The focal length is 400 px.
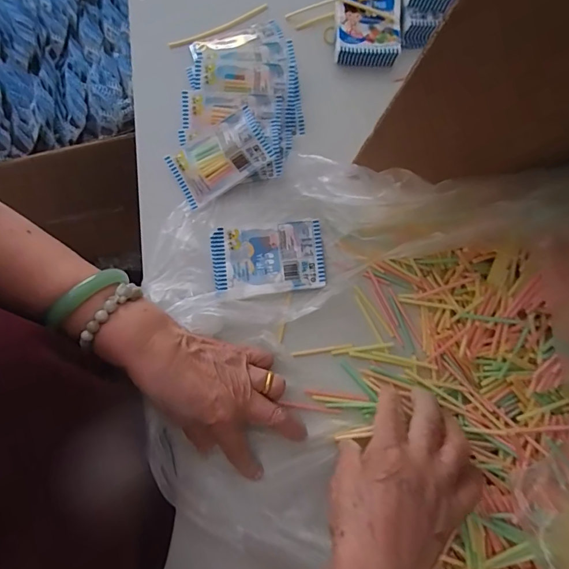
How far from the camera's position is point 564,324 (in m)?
0.34

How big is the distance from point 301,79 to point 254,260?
0.735ft

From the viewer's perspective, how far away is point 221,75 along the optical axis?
0.40 m

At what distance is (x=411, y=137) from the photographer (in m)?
0.29

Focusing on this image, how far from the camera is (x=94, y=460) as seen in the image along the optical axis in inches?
10.88

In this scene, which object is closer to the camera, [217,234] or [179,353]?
[179,353]

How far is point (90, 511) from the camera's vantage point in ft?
0.87

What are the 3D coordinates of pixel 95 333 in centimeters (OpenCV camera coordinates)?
(-14.9, 3.9, 31.1)

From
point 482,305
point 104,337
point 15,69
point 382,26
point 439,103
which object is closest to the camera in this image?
point 439,103

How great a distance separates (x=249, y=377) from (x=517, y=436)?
0.24 meters

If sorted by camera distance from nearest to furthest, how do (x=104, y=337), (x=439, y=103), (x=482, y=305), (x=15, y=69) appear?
1. (x=439, y=103)
2. (x=104, y=337)
3. (x=482, y=305)
4. (x=15, y=69)

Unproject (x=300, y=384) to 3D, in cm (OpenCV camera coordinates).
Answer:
(1.5, 9.5, 39.1)

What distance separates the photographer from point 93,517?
26.8 cm

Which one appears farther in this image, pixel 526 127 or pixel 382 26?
pixel 382 26

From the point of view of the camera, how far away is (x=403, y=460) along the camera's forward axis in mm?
303

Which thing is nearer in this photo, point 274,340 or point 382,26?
point 274,340

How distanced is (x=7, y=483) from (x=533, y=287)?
1.328 ft

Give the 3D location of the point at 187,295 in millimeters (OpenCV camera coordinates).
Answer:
(-94, 10, 385)

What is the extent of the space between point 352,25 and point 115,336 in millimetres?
406

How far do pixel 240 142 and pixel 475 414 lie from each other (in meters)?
0.34

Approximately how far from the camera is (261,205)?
41.5 centimetres

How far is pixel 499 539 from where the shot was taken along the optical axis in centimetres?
34.7
